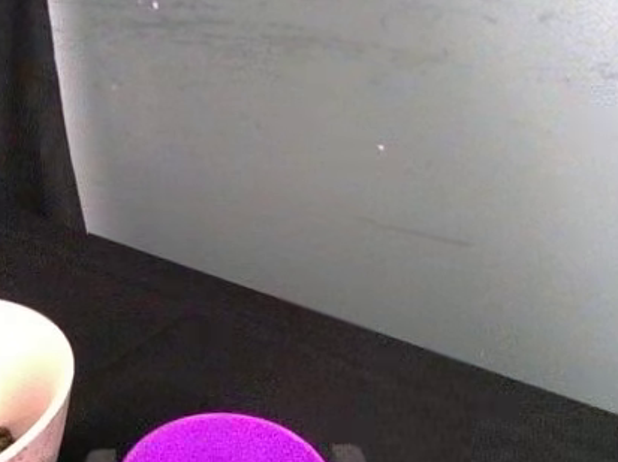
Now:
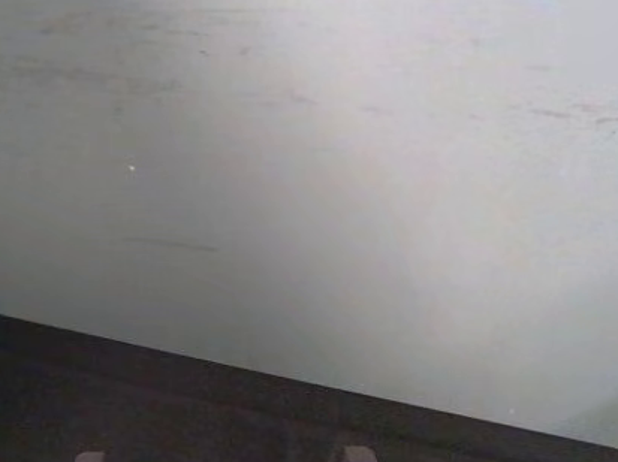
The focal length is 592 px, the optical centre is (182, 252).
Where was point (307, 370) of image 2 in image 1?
[564, 391]
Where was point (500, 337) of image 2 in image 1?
out of view
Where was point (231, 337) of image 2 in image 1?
[472, 340]
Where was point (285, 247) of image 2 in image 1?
[559, 248]
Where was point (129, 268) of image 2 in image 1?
[363, 252]
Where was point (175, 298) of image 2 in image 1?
[412, 290]
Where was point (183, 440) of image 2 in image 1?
out of view
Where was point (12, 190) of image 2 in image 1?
[247, 161]
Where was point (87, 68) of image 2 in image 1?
[346, 36]
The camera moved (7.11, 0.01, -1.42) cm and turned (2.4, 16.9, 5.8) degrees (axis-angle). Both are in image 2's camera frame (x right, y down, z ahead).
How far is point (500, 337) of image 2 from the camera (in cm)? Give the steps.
In image 1: out of view, so can't triangulate
Estimated depth: about 63.2 cm
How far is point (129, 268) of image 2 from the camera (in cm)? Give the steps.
In image 1: (363, 252)
Lens distortion: small
Without the rotation = (363, 252) rotated by (-2.4, -16.9, -5.8) degrees = (184, 268)
Shift in x = 184 - 129 = 55 px
Pixels from centre = 184 - 182 = 2 px
Depth = (focal length * move right - pixels from centre * move ahead) / shift = (592 * 7.11 - 2 * (-1.42)) / 55 = (4209.12 - (-2.84)) / 55 = 4211.96 / 55 = 76.6 cm
